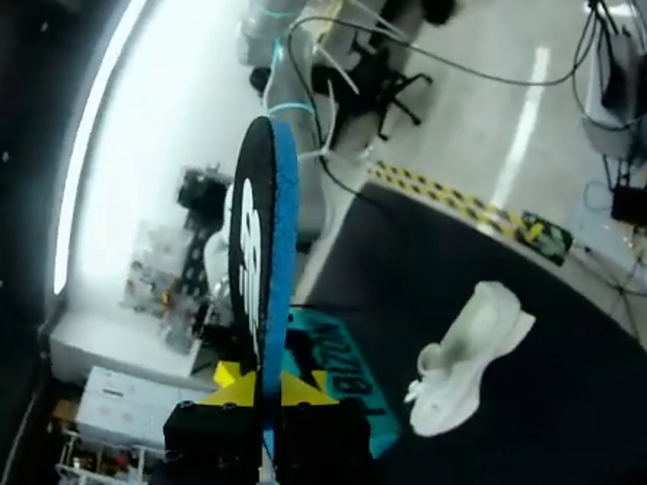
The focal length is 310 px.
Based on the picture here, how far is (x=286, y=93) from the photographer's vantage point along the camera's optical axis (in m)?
0.525

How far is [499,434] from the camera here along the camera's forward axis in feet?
1.176

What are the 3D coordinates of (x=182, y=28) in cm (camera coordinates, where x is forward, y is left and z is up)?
(233.3, 130.4, 222.4)

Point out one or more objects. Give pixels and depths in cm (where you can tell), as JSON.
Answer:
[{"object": "shoe", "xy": [467, 357], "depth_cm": 39.0}, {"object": "insole", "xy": [263, 235]}]

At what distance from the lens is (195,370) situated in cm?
330.2

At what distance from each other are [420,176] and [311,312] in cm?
142.7

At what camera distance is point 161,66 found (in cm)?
241.8

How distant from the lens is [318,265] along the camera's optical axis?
9.441 feet

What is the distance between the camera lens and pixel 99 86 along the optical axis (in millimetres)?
1953

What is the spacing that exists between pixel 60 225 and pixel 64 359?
5.658 ft

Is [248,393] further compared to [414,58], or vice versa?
[414,58]

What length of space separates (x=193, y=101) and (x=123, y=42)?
0.972 m

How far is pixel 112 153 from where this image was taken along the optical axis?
2569 mm

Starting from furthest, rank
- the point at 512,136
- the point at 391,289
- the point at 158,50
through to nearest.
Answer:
the point at 158,50, the point at 512,136, the point at 391,289

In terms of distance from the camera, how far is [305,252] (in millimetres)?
3150

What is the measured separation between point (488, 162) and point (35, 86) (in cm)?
370.7

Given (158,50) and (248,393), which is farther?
(158,50)

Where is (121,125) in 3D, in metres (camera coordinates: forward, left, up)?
(2.504, 2.011, 1.250)
